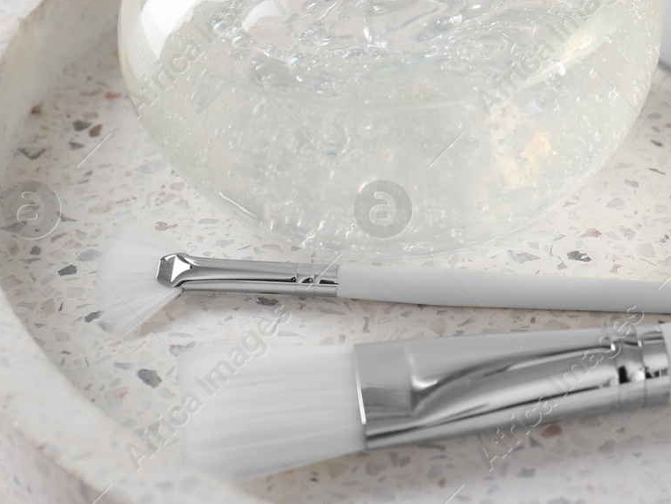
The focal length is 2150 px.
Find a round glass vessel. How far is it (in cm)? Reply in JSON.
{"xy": [390, 24], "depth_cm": 38.5}
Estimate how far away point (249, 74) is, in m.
0.379
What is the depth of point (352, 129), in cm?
37.3
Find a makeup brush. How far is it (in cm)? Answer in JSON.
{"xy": [170, 275], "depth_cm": 39.5}
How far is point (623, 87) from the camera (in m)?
0.398
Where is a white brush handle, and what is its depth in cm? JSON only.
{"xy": [574, 292], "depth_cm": 39.4}
